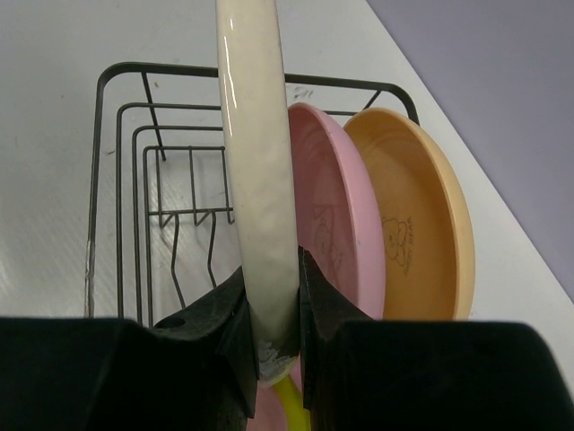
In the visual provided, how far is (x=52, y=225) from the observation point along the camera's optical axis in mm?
301

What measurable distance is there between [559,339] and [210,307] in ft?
1.710

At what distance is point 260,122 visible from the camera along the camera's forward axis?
0.284 ft

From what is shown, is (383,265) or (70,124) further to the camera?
(70,124)

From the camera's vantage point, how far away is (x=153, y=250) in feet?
1.052

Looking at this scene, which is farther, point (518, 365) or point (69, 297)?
point (69, 297)

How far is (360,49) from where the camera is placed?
456 mm

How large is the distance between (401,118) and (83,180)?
277mm

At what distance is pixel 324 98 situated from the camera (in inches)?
16.55

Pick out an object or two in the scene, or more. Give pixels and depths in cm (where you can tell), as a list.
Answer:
- pink plate [333,215]
- cream plate [254,180]: 8.9 cm

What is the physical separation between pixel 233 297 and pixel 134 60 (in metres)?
0.356

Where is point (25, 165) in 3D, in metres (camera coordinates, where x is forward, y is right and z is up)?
(0.305, -0.235, 0.042)

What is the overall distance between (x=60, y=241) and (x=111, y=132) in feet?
0.364

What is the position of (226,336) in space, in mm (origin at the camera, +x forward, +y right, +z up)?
(68, -13, -24)

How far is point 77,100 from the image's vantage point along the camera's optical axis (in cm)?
33.2

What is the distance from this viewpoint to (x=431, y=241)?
22.6 cm

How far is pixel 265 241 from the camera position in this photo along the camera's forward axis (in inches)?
3.69

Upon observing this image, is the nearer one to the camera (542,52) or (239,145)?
(239,145)
